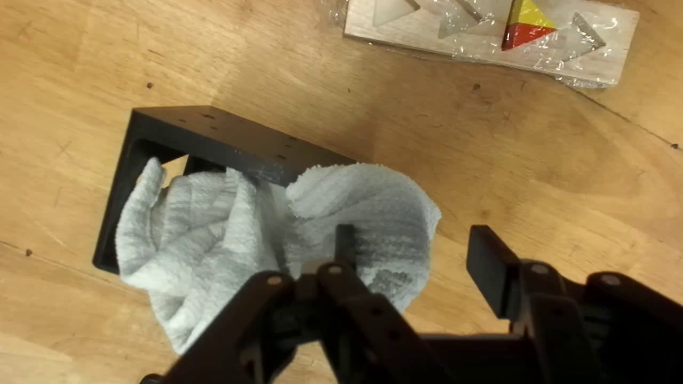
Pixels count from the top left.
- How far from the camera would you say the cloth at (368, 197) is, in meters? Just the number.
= 0.175
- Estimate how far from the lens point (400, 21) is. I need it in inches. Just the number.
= 11.0
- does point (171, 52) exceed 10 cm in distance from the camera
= yes
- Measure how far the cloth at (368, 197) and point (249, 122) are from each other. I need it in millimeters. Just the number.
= 147
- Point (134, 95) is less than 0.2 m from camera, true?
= no
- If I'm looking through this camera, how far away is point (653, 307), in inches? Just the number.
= 4.1
